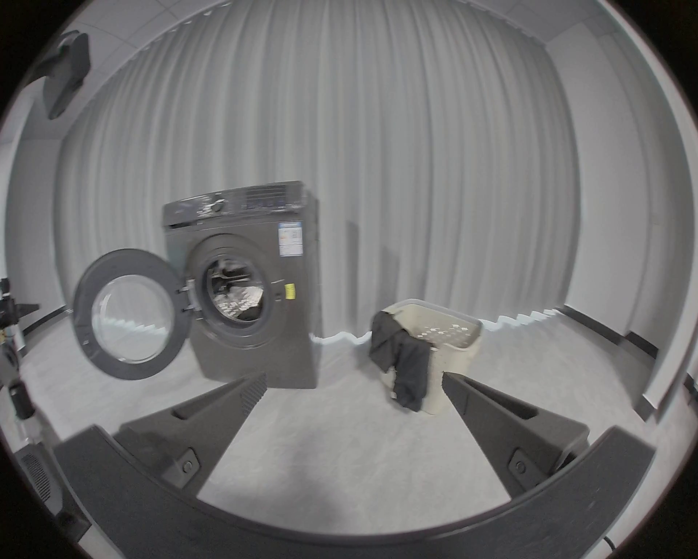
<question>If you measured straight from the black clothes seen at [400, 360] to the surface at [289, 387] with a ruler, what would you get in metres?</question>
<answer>A straight line from the black clothes seen at [400, 360] to the surface at [289, 387] would be 0.511 m long.</answer>
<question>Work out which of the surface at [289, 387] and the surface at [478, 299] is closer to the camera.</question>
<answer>Of the surface at [289, 387] and the surface at [478, 299], the one in front from the camera's view is the surface at [289, 387].</answer>
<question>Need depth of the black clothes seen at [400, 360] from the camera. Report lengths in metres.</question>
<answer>The scene depth at the black clothes seen at [400, 360] is 0.635 m.</answer>
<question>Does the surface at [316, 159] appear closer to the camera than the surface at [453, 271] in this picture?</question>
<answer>Yes</answer>
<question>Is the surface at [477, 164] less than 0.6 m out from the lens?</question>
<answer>No</answer>
